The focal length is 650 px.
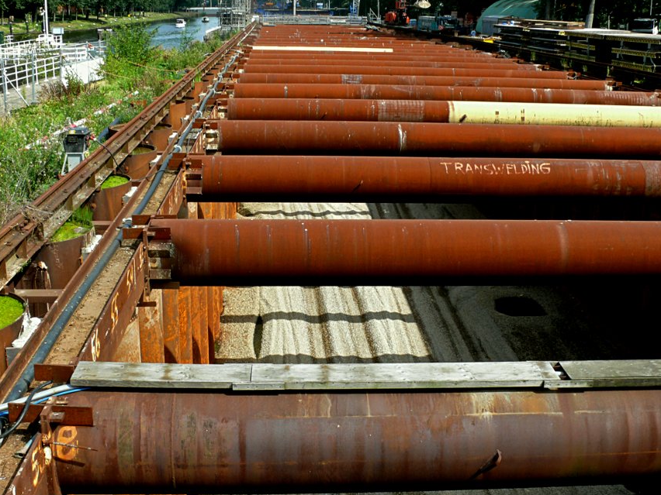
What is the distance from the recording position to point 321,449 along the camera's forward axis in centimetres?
302

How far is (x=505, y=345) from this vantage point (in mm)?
10936

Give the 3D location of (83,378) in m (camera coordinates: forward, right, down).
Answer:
(3.01, -1.14, 0.61)

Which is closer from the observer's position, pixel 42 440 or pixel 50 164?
pixel 42 440

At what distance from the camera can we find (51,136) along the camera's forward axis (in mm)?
14800

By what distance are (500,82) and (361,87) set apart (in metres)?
3.24

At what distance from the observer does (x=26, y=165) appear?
12293 mm

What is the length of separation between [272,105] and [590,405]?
746cm

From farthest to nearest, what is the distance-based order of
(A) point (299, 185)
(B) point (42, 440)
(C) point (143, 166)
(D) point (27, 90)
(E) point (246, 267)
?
1. (D) point (27, 90)
2. (C) point (143, 166)
3. (A) point (299, 185)
4. (E) point (246, 267)
5. (B) point (42, 440)

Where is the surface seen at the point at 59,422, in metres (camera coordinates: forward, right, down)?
(2.87, -1.19, 0.77)

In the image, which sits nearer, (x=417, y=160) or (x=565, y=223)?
(x=565, y=223)

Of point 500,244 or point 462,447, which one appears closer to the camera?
point 462,447

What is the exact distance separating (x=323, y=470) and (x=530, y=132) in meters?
6.18

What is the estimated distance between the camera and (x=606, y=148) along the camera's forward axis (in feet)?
27.0

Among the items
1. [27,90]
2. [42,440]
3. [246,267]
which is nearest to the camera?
[42,440]

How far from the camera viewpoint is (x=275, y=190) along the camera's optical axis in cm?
667

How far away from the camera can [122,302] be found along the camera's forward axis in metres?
4.13

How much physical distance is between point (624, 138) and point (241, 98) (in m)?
5.48

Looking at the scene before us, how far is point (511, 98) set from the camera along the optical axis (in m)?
11.1

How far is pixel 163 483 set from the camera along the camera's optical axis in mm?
3000

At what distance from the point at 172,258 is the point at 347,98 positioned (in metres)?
6.79

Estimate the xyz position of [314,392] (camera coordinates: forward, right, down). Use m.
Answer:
(3.13, -0.08, 0.69)

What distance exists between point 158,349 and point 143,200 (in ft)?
4.40
